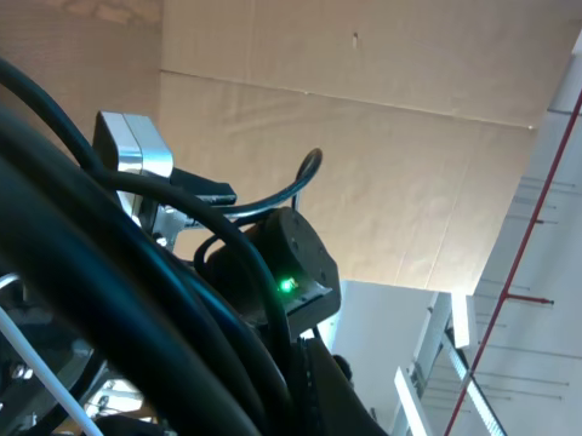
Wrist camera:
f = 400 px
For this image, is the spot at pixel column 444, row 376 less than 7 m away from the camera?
yes
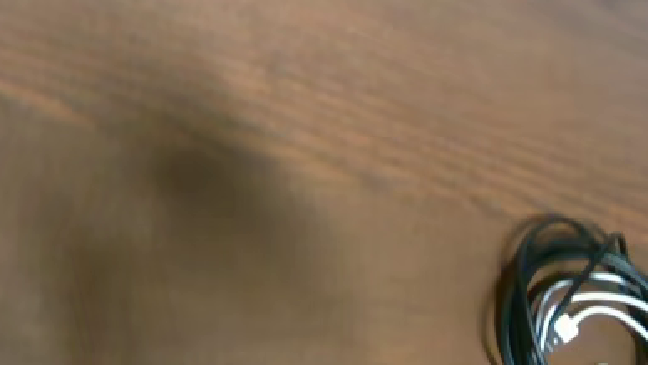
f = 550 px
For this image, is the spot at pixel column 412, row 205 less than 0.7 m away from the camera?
yes
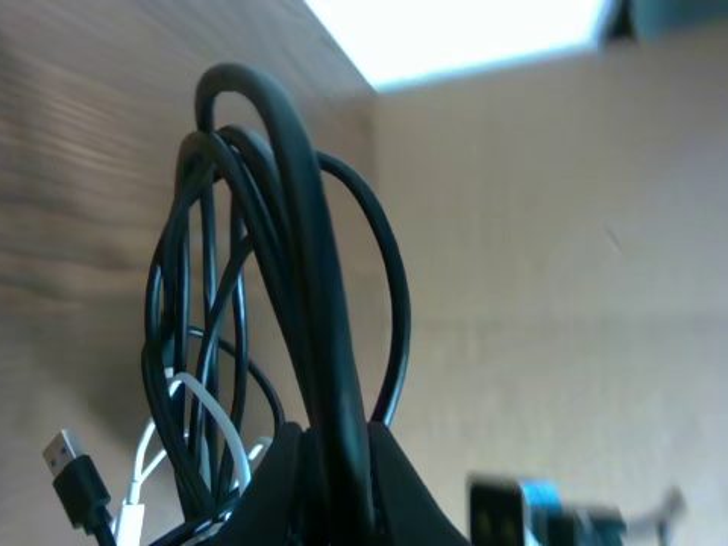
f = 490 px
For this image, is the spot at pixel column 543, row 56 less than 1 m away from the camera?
yes
